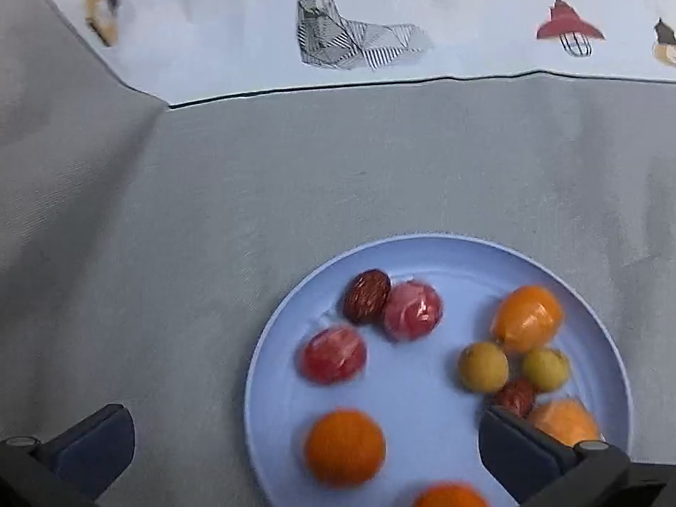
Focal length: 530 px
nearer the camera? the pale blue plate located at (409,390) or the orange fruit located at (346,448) the orange fruit
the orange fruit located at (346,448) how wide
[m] 0.038 metres
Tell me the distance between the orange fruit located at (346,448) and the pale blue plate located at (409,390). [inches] 2.3 inches
